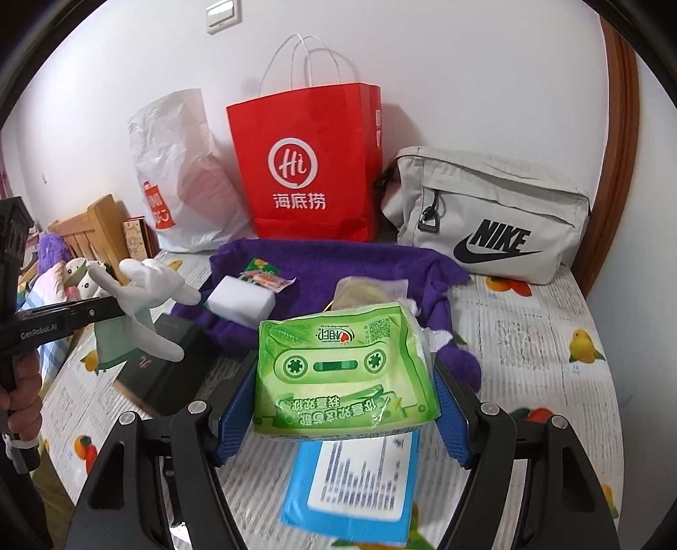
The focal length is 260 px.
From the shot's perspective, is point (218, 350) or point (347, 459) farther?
point (218, 350)

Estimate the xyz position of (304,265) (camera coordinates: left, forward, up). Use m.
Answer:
(0.063, 0.413, 0.035)

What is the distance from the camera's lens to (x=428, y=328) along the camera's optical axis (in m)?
0.280

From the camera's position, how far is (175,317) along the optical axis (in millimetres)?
263

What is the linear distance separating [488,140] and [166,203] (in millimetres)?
594

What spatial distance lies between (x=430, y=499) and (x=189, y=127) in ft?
1.917

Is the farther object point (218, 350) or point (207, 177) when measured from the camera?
point (207, 177)

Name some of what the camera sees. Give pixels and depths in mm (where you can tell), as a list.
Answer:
- blue box [351, 478]: 143 mm
- grey Nike pouch [487, 216]: 317 mm
- purple towel [339, 271]
- green tissue pack [345, 368]: 99 mm
- white sponge [241, 298]: 315 mm

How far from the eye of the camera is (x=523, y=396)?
0.726 ft

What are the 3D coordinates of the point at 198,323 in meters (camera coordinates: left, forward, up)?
(0.199, 0.315, -0.048)

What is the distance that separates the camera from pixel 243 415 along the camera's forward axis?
82 mm

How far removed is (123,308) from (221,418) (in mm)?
180

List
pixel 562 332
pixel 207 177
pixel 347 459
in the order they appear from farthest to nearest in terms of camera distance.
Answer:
pixel 207 177 > pixel 562 332 > pixel 347 459

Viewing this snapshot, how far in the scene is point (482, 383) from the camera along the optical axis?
0.245 metres

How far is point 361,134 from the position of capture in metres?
0.313

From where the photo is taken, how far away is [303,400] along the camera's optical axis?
0.092m

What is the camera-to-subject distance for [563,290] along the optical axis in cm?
33.8

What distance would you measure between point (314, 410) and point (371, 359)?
0.030 metres
